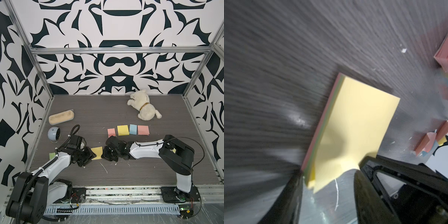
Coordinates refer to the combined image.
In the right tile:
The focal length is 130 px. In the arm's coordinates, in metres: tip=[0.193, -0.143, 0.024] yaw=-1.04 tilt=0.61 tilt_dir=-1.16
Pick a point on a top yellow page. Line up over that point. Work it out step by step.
Top yellow page: pixel (354, 124)
Going straight down, the gripper lands at: (323, 175)
Gap right in the picture ≈ 0.028 m
Gap up in the picture ≈ 0.034 m
Picture right, in the arm's axes = (cos(yaw), sin(yaw)) = (cos(-1.04), sin(-1.04)) = (0.506, -0.862)
Picture up, in the arm's axes = (-sin(yaw), cos(yaw)) = (0.862, 0.506)
Move = gap right × picture right + gap up × picture up = 0.028 × (0.506, -0.862) + 0.034 × (0.862, 0.506) = (0.043, -0.007) m
Goal = tip + move = (0.193, -0.143) + (0.043, -0.007) = (0.236, -0.150) m
Length of the move = √(0.043² + (-0.007)²) = 0.044 m
Already lined up (within 0.02 m)? 0.044 ≥ 0.02, so no
